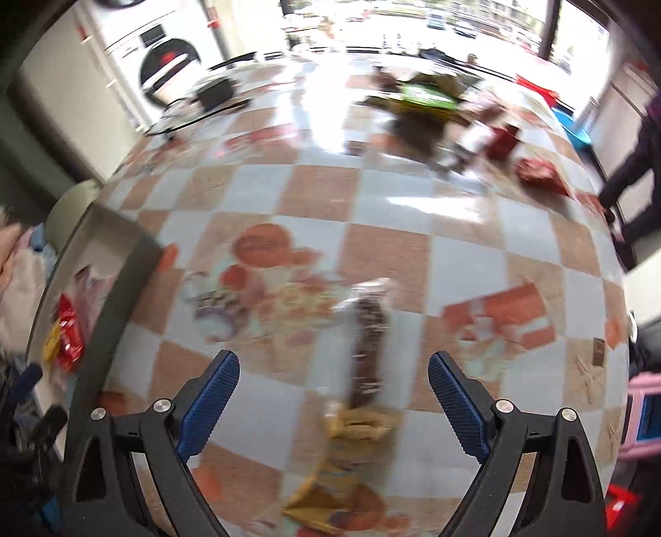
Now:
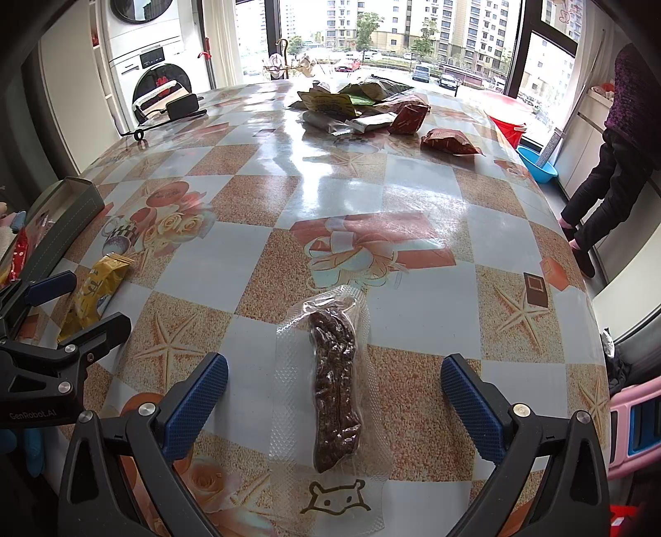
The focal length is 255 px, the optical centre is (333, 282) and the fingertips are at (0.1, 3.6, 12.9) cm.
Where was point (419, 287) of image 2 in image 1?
[533, 366]
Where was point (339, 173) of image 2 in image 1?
[463, 231]
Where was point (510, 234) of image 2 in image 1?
[590, 299]
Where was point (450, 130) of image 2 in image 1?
[543, 159]
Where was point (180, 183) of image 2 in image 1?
[273, 227]
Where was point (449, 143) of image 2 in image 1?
[545, 181]
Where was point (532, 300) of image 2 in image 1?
[595, 362]
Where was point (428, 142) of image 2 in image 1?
[528, 179]
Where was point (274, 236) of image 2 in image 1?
[426, 325]
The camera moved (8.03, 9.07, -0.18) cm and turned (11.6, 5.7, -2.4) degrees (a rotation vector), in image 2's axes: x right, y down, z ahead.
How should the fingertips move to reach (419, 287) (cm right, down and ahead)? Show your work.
Match in image 1: (533, 366)
Lens distortion: too large to triangulate
Depth by eye: about 13.4 cm
Right of the camera: about 4.7 cm
Down from the camera: about 0.3 cm
Offset = (right, down, depth) - fingertips = (4.7, 0.3, 13.4) - (0.1, 3.6, 12.9) = (4.6, -3.3, 0.5) cm
Is that point where the fingertips would close? no
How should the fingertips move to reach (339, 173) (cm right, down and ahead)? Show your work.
Match in image 1: (463, 231)
Lens distortion: significant, but it mostly cancels in the depth
With the camera's turn undone = (463, 231) rotated by (-11.6, -5.7, 2.4) degrees = (431, 289)
Disparity in y = 289 - 173 = 116 px
Pixels from centre = 289 - 282 = 7 px
Depth = (focal length * move down - pixels from centre * move ahead) / disparity = (255 * 9.07 - 7 * (-0.18)) / 116 = (2312.85 - (-1.26)) / 116 = 2314.11 / 116 = 19.9 cm
Right of the camera: about 0.5 cm
Down from the camera: about -9.1 cm
Offset = (right, down, depth) - fingertips = (0.5, -9.1, 19.9) - (0.1, 3.6, 12.9) = (0.4, -12.7, 7.0) cm
Is that point where the fingertips would close? no
